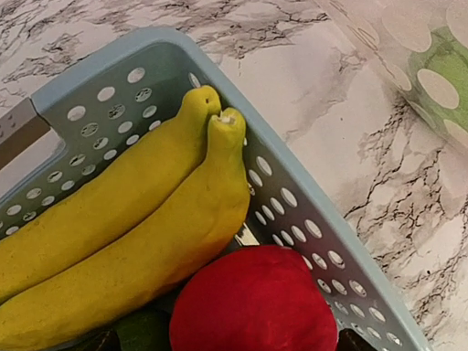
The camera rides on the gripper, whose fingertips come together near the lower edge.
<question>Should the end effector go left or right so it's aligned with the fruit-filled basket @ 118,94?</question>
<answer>Easy: left.</answer>
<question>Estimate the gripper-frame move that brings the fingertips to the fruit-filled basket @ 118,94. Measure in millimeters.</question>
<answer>Go 46 millimeters to the left, 73 millimeters up and 66 millimeters forward.</answer>
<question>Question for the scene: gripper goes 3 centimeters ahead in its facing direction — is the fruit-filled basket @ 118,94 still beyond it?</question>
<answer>Yes.</answer>
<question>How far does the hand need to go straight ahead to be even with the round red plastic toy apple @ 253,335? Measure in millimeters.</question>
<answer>Approx. 7 millimeters.</answer>
